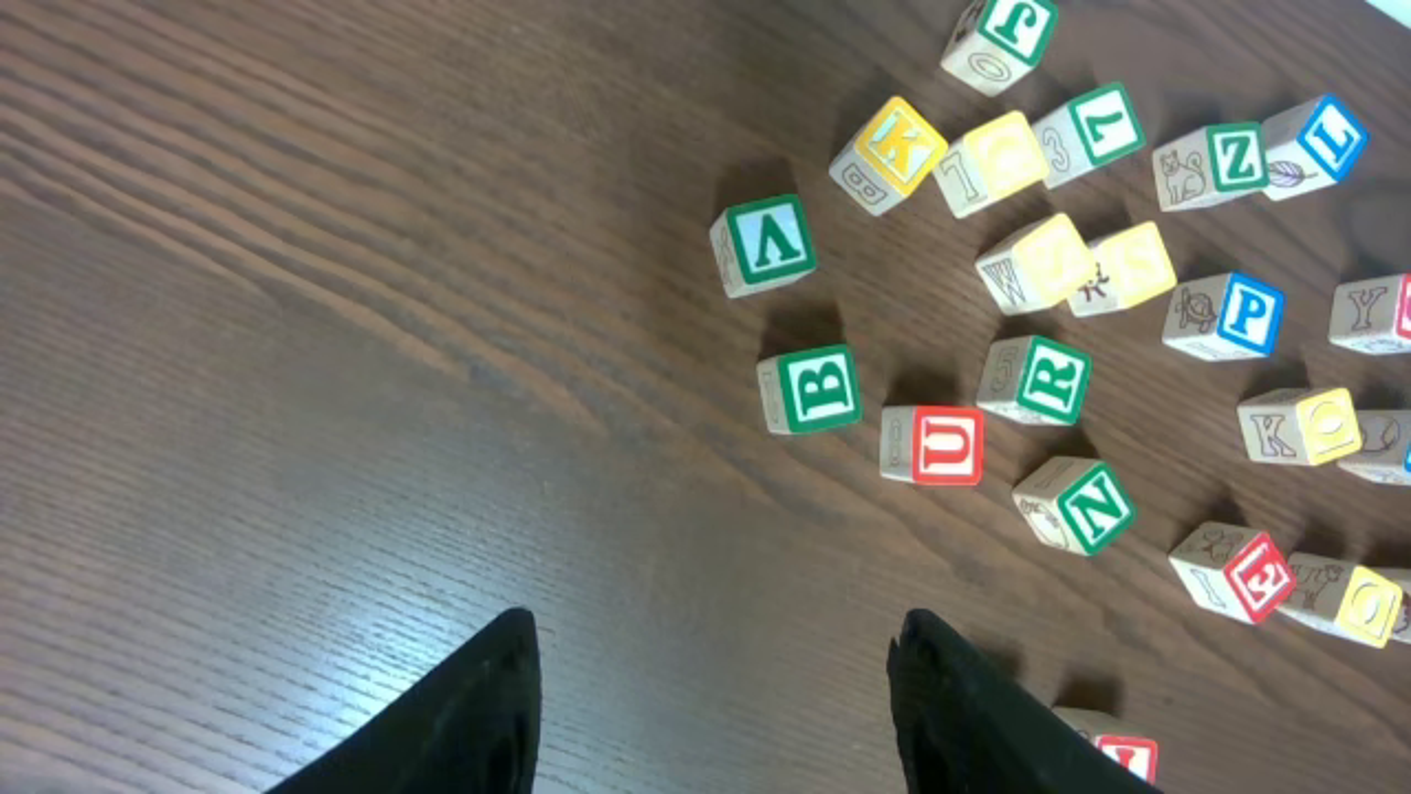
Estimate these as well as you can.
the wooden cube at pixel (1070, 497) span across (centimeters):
4.1
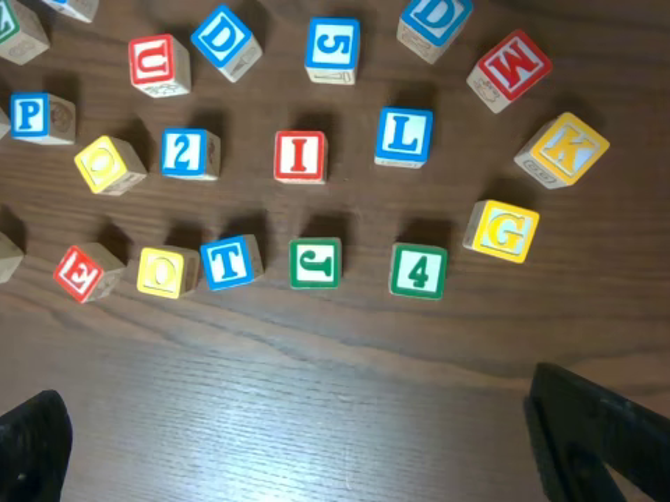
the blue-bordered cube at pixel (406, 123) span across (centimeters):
3.0
